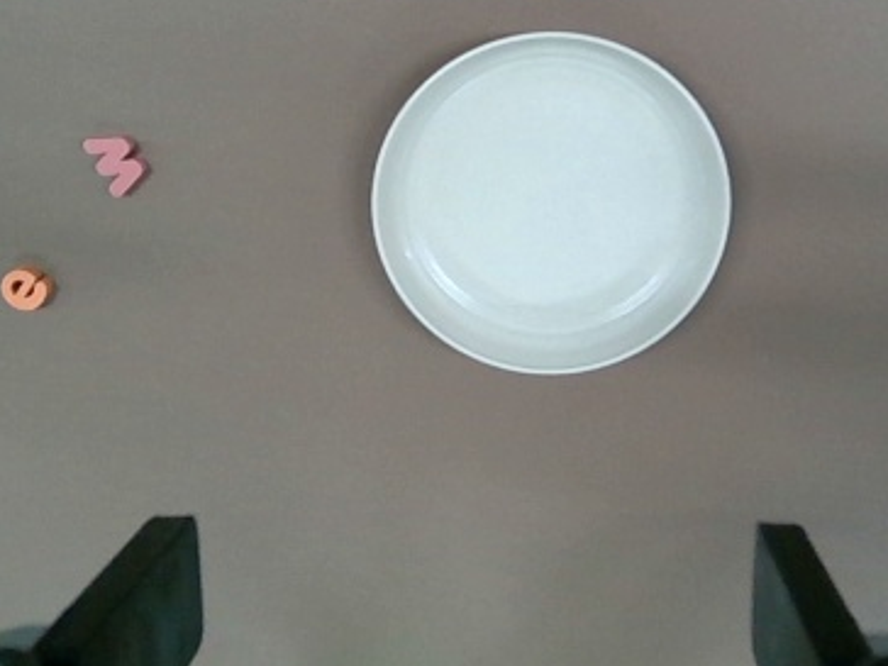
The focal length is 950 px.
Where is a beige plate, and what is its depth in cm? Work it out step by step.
Position in the image: (550, 201)
Edges: (372, 203), (730, 203)
Apparent size = 730 - 372 = 358 px
Physical size ≈ 19.9 cm
Depth = focal length × physical size / apparent size = 950 × 19.9 / 358 = 52.8 cm
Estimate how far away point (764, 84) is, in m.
0.527
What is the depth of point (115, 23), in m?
0.515
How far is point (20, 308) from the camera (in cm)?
56.2
